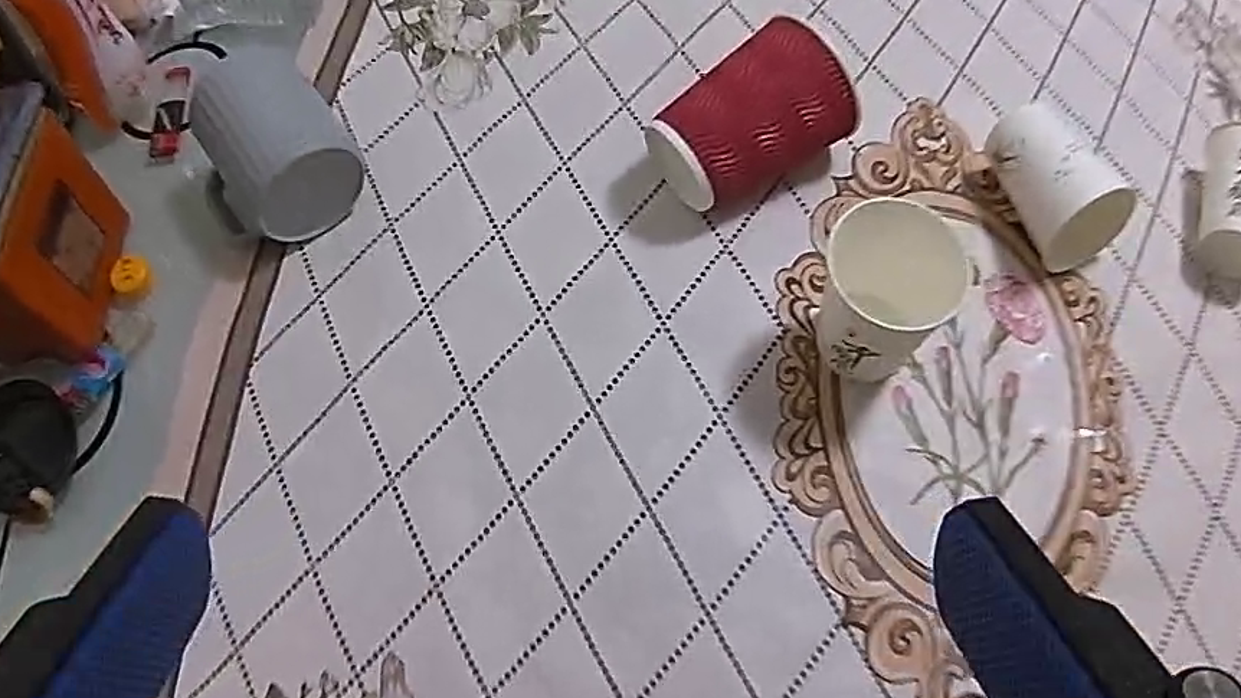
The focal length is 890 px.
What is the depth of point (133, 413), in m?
0.49
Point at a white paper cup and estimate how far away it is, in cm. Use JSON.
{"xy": [900, 272], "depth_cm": 42.0}
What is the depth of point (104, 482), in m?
0.46
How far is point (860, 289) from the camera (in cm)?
42.8
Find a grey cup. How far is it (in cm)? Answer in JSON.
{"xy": [275, 143], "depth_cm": 48.7}
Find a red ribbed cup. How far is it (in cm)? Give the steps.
Pixel: (779, 97)
Edge pixels: (713, 67), (789, 169)
Apparent size = √((789 − 713)² + (169 − 67)²) = 127 px
True size ≈ 7.3 cm
Depth = focal length × true size / apparent size = 890 × 7.3 / 127 = 51.2 cm
